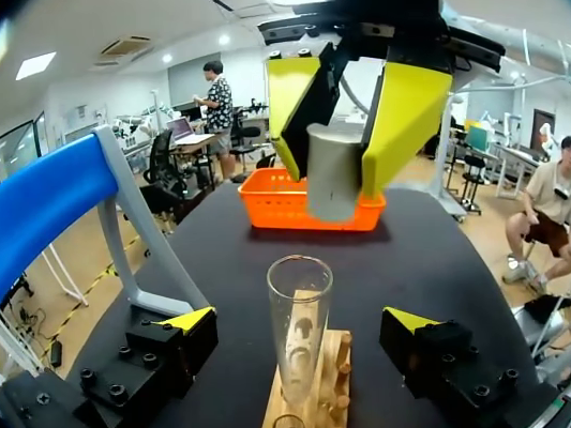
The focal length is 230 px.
### Distance from camera to the spot at pixel (x=469, y=238) minus distance to the spot at pixel (x=414, y=241): what is it? No need to be exact.
approx. 1.2 meters

### Which one's nearer, the spot at pixel (x=138, y=240) or the spot at pixel (x=159, y=75)?
the spot at pixel (x=138, y=240)

### Tell me the distance from the viewpoint to the spot at pixel (x=194, y=239). No need to be exact.
approx. 0.5 meters

### Now determine: the spot at pixel (x=401, y=178) or the spot at pixel (x=234, y=222), which is farther from the camera?
the spot at pixel (x=401, y=178)

### what's the real distance the spot at pixel (x=469, y=238) to the spot at pixel (x=194, y=239)
No need to be exact.
approx. 2.2 meters

